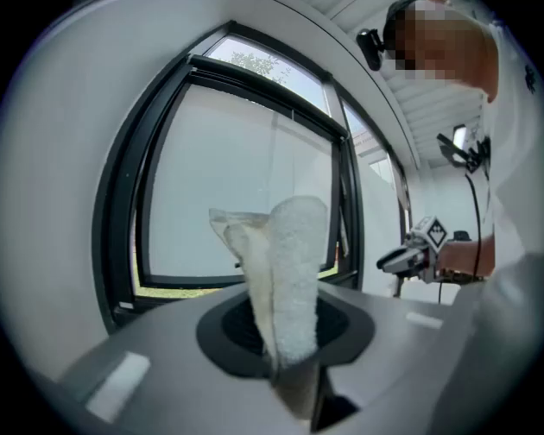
<question>Who's farther from the camera here, the point at (303, 155) or the point at (216, 243)? Tell me briefly.</question>
<answer>Looks like the point at (303, 155).</answer>
<question>does the point at (304, 108) sit closer to the lens than the point at (205, 180) does
(Y/N)</question>
<answer>N.</answer>
<question>Depth to the point at (298, 144), please. Tell me briefly.</question>
<answer>Approximately 55.1 centimetres.</answer>
<question>depth check: the point at (332, 261) vs the point at (181, 188), which is farther
Answer in a sentence.</question>
<answer>That's the point at (332, 261).</answer>
<question>The point at (205, 180) from the point at (332, 261), distance? Tell me briefly.</question>
<answer>Around 65.9 centimetres.</answer>
<question>Straight-line distance, the point at (298, 144) to the point at (304, 108)? Tell me briefly.</question>
<answer>Roughly 17.7 centimetres.</answer>
